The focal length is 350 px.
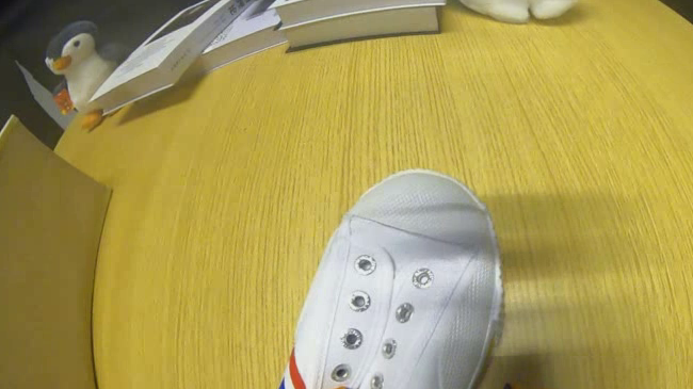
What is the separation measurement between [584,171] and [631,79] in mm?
146

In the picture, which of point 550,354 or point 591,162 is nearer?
point 550,354

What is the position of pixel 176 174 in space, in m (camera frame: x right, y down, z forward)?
(-0.167, -0.030, 0.315)

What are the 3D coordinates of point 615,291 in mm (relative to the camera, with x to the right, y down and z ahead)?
(149, 57, 146)

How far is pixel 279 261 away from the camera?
8.90 inches

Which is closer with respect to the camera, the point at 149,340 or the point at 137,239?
the point at 149,340

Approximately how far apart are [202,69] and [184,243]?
278 mm

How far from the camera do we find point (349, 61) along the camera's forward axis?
31.7cm

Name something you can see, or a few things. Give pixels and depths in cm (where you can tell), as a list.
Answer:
- small penguin toy (78, 63)
- white canvas shoe (403, 289)
- round wooden table (642, 213): 16.3 cm
- flat brown panel (29, 276)

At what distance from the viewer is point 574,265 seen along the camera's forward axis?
16.2cm

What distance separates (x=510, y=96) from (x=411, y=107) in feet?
0.254

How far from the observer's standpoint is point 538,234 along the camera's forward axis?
179 mm

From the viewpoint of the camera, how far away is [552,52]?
0.259 metres

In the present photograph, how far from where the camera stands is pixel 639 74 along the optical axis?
22.4 cm

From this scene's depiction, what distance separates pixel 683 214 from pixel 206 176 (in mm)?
373

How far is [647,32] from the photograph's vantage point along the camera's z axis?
25.5 centimetres

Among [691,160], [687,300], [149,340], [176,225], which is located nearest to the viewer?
[687,300]

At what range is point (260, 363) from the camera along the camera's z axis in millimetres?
194
